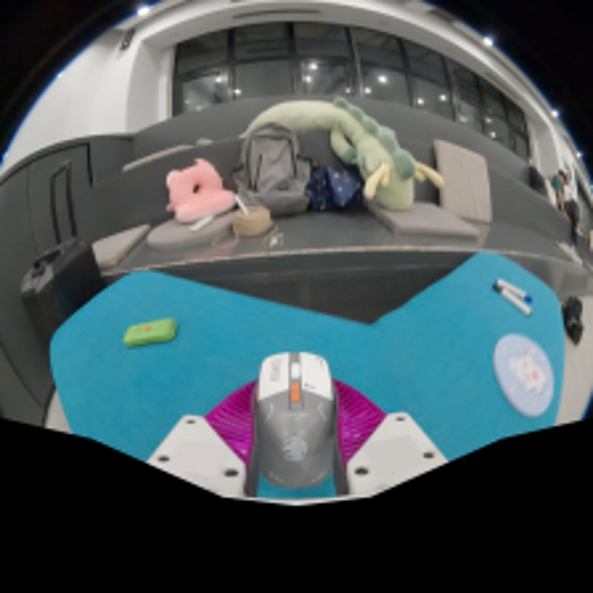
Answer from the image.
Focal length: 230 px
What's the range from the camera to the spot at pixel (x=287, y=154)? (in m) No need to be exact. Its depth is about 0.87 m.
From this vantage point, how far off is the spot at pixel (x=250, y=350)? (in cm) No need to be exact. Depth: 34 cm.
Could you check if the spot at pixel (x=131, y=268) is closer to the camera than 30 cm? No.
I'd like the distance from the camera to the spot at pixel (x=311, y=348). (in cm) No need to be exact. I'd estimate 34 cm.
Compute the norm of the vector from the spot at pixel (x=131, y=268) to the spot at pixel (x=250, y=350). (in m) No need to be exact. About 0.62 m.
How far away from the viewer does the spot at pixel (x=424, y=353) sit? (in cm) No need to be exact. Somewhere near 31 cm.
